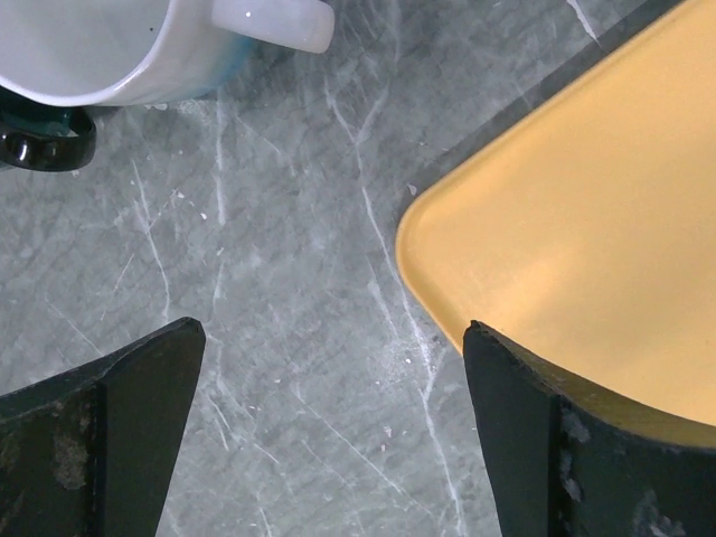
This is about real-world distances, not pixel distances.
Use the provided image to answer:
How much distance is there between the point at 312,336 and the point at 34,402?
0.20 m

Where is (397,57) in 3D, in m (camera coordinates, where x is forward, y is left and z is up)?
(0.221, -0.018, 0.096)

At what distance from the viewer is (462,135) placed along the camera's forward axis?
0.23m

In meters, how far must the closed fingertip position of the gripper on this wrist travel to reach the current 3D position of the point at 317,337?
0.13

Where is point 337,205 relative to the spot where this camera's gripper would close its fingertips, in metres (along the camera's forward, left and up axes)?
(0.098, 0.002, 0.051)

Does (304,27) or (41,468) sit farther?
(304,27)

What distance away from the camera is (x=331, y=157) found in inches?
9.41

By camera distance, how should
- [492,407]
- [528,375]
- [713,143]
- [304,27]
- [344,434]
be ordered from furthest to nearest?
[344,434] → [713,143] → [304,27] → [492,407] → [528,375]

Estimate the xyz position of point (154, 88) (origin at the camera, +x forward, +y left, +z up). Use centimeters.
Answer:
(16.7, 7.1, 6.3)

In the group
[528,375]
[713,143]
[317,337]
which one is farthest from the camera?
[317,337]

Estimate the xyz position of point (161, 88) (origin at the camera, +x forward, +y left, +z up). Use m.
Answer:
(0.171, 0.070, 0.064)

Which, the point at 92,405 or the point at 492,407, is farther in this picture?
the point at 492,407

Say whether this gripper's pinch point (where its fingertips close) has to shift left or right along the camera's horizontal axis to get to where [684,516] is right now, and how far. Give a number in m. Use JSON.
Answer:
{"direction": "right", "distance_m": 0.046}

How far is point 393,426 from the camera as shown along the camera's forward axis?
28.7cm

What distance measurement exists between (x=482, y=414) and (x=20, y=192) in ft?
0.90

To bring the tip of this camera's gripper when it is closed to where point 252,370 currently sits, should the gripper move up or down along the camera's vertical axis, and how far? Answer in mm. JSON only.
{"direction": "down", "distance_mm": 42}

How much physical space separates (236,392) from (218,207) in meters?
0.11

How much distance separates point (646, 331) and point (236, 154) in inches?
8.98

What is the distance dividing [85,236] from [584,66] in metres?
0.27

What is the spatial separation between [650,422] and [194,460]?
0.30m

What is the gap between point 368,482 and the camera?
0.995 feet

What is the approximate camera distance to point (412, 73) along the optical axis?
0.729 ft

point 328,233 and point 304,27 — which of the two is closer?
point 304,27

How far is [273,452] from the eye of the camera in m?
0.30

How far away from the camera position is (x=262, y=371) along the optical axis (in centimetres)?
28.5

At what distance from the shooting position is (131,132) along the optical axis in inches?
9.73

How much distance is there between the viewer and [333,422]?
0.29 meters
